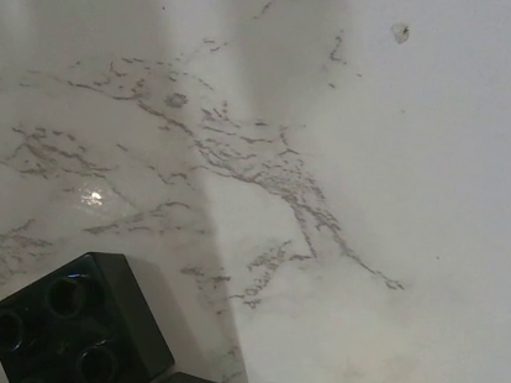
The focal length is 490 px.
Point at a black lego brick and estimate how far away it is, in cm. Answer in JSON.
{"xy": [77, 334], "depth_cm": 10.6}
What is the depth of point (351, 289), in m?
0.115
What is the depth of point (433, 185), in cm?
11.2
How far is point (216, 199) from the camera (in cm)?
12.2
